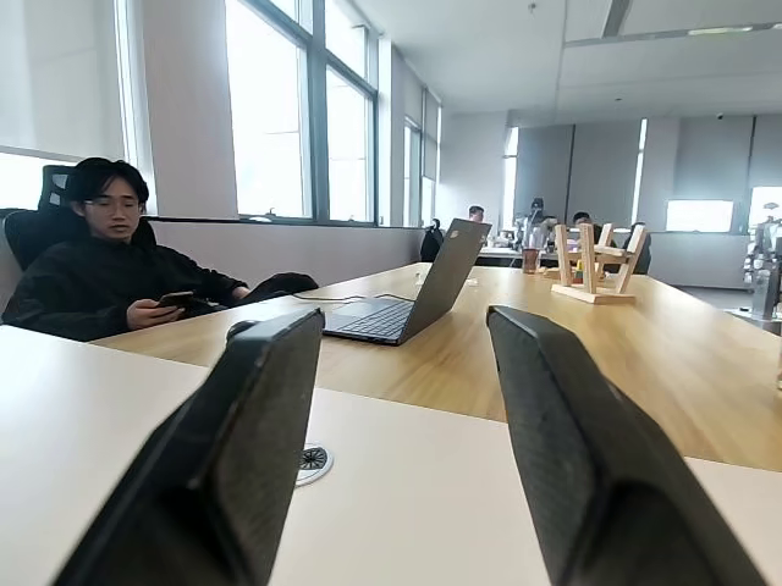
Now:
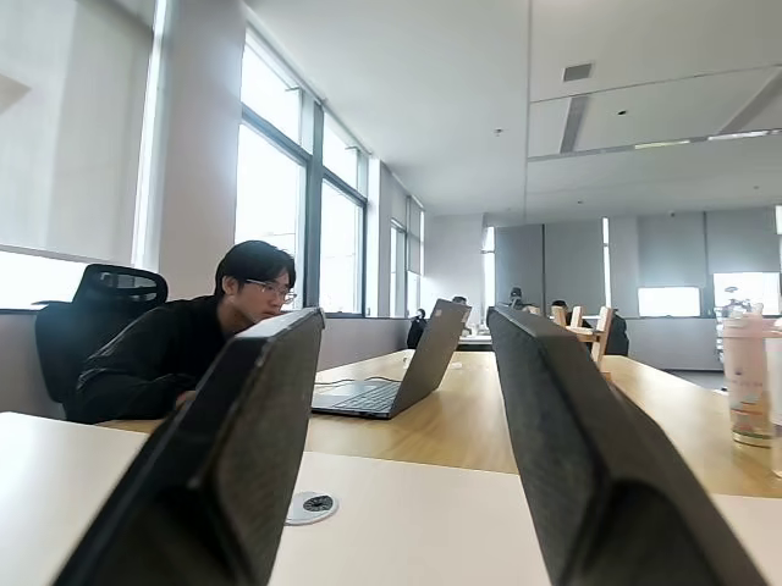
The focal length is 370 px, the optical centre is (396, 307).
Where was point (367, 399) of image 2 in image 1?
[376, 321]
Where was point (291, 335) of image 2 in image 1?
on the gripper
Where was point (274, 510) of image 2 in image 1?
on the gripper
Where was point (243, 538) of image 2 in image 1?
on the gripper
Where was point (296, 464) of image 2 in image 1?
on the gripper
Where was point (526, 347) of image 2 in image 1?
on the gripper
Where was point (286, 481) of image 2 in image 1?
on the gripper
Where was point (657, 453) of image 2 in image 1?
on the gripper
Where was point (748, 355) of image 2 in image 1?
out of view
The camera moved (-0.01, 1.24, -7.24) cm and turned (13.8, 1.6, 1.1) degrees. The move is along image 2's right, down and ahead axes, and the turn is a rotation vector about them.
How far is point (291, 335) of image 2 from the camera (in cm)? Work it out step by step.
Match in image 1: it moves with the camera, so can't triangulate
Depth ~ 7.8 cm
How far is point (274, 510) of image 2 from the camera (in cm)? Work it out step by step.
Match in image 1: it moves with the camera, so can't triangulate
Depth ~ 7.3 cm
